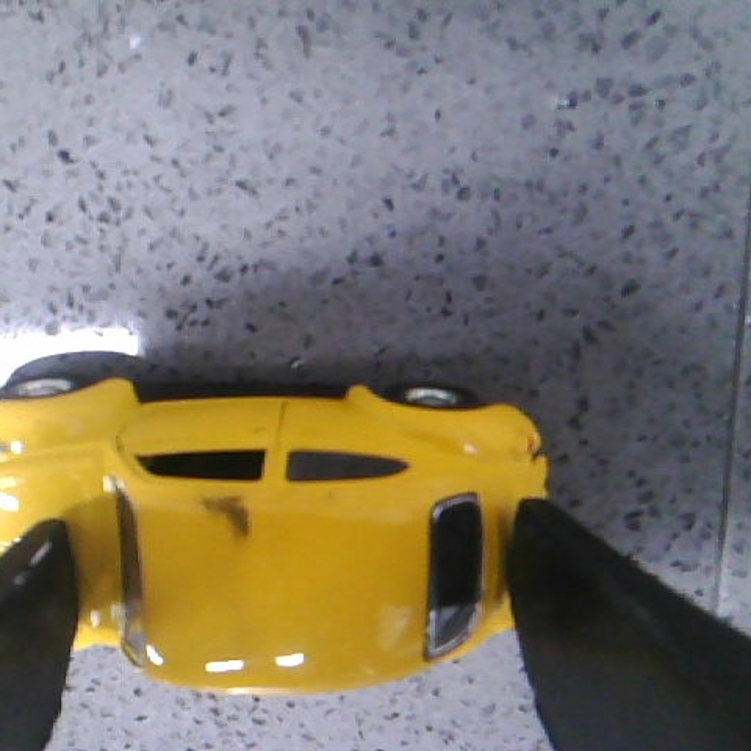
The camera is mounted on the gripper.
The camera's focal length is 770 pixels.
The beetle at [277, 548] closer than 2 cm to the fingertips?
Yes
